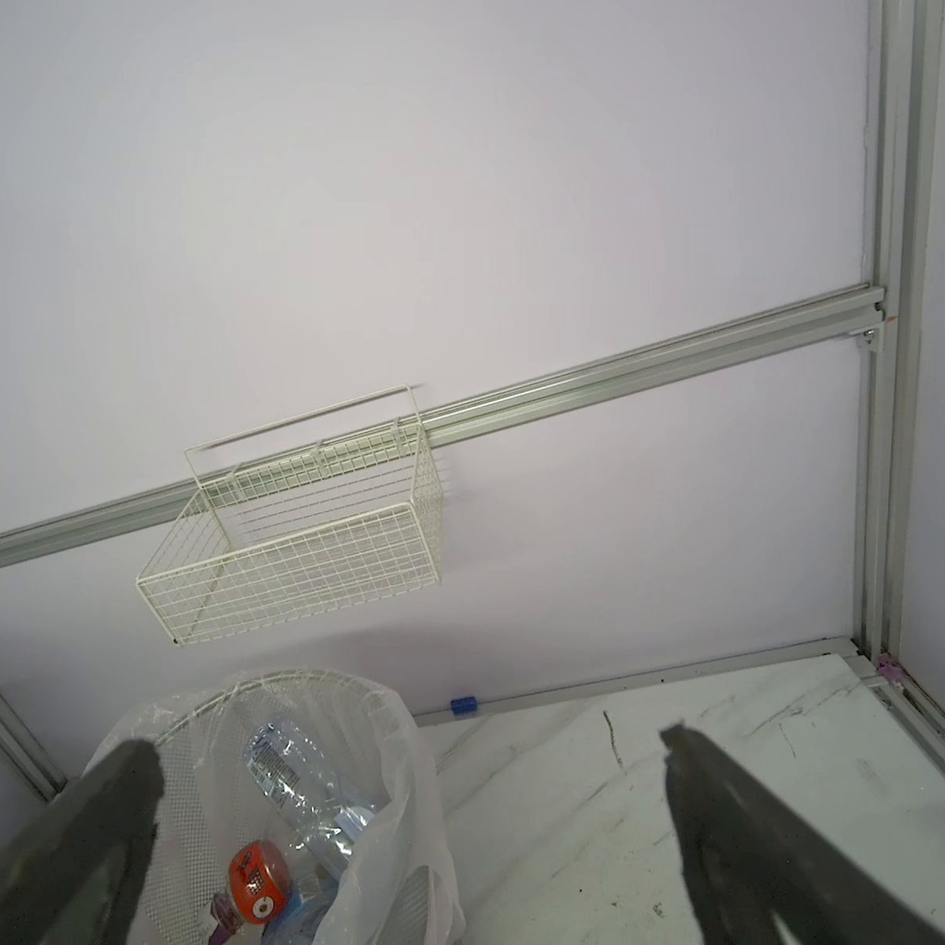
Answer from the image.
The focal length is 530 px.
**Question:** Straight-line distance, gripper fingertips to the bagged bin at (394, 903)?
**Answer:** The bagged bin at (394, 903) is 26.4 cm away.

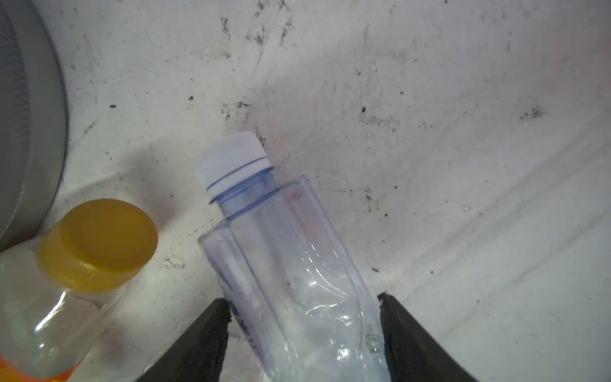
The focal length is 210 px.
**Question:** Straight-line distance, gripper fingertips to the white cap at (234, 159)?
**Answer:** The white cap at (234, 159) is 6.7 cm away.

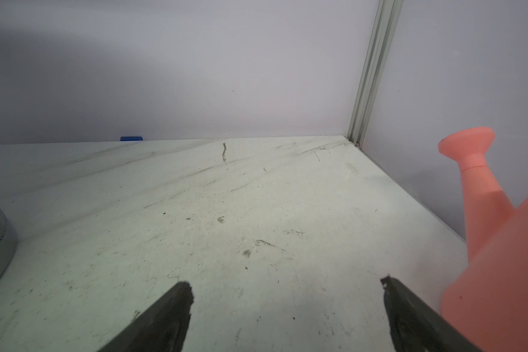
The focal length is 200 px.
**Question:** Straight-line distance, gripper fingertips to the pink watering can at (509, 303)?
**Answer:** The pink watering can at (509, 303) is 14.4 cm away.

